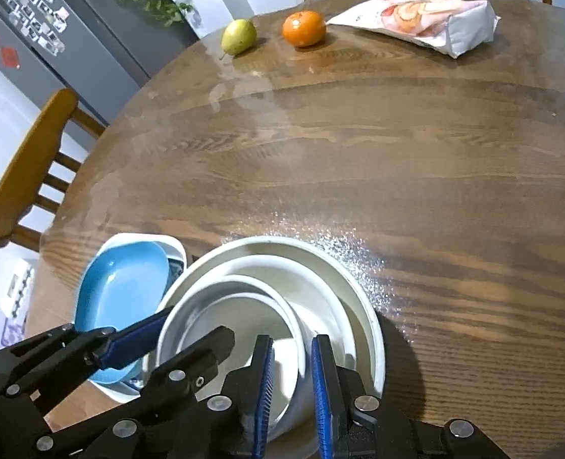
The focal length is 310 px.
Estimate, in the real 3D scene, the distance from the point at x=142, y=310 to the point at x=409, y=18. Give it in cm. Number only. 40.9
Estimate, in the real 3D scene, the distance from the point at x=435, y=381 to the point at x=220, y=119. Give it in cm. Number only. 35.6
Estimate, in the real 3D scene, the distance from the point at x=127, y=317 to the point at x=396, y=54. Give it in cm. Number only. 40.2
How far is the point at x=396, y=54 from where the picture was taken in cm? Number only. 31.4
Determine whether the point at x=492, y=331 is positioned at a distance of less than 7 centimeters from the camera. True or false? False
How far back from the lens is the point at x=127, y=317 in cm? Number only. 24.7
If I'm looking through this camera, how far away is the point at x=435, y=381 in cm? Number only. 14.9
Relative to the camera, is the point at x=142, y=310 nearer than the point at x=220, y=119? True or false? True
